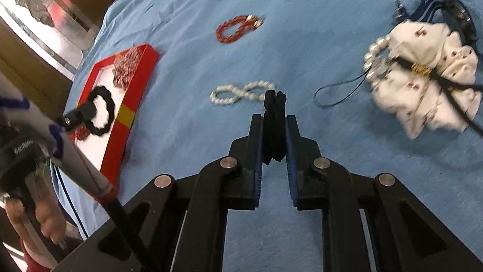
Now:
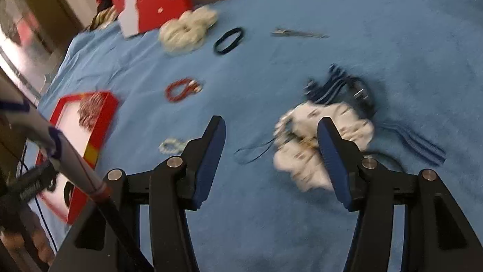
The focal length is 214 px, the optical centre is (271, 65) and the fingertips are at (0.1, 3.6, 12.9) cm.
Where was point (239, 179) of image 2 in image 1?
[324, 127]
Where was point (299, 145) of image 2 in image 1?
[408, 73]
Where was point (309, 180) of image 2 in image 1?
[434, 116]
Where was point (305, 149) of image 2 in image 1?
[416, 78]
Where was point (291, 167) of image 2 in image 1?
[403, 101]
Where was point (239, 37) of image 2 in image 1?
out of view
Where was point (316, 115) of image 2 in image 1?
[424, 34]
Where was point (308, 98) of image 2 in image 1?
[406, 19]
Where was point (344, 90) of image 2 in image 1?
[439, 14]
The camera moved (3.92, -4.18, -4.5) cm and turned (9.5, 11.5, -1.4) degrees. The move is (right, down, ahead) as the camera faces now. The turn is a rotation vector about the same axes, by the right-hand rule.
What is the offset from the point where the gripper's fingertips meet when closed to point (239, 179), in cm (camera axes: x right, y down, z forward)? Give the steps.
Same point in image 1: (324, 127)
Lens distortion: too large to triangulate
Depth by eye ≈ 19.6 cm
Right of the camera ≈ -3.3 cm
Down from the camera ≈ 11.7 cm
Offset = (right, down, depth) - fingertips = (-3.3, 11.7, 19.6) - (0.1, 3.6, 12.9) = (-3.4, 8.1, 6.7) cm
Between the fingers? no
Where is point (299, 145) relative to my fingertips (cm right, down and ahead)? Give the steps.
Same point in image 1: (408, 73)
Lens distortion: too large to triangulate
Depth by eye ≈ 17.4 cm
Right of the camera ≈ 2.4 cm
Down from the camera ≈ 6.8 cm
Offset = (right, down, depth) - fingertips = (2.4, 6.8, 17.4) - (0.1, 3.6, 12.9) = (2.3, 3.2, 4.5) cm
Between the fingers? no
